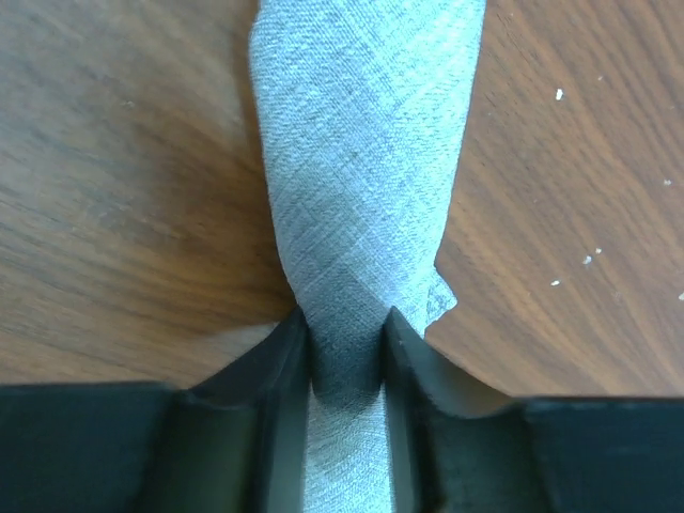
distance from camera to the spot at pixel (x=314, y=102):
4in
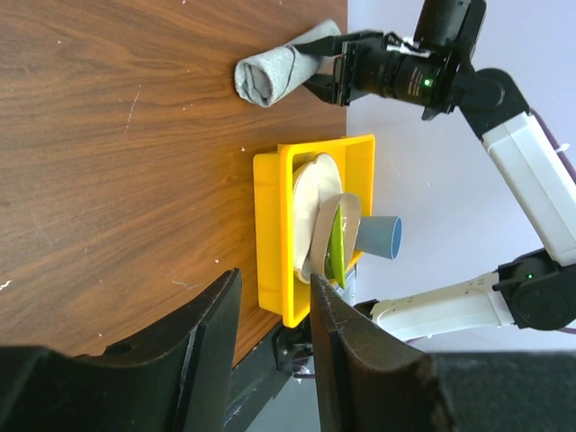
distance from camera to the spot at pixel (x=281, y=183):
17in
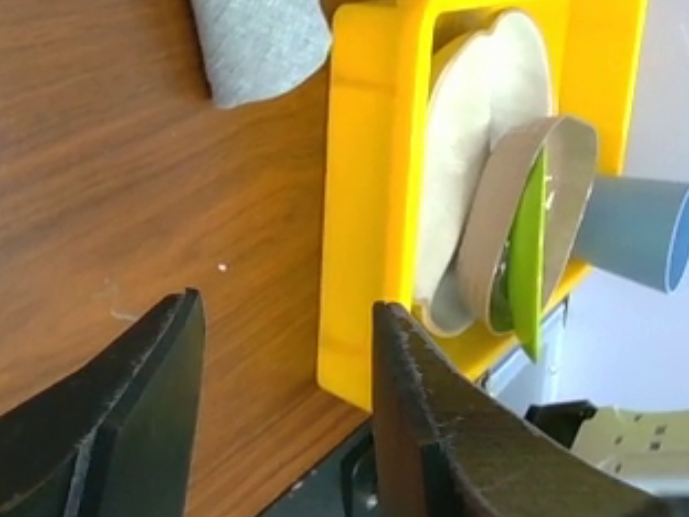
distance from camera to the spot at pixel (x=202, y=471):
17in
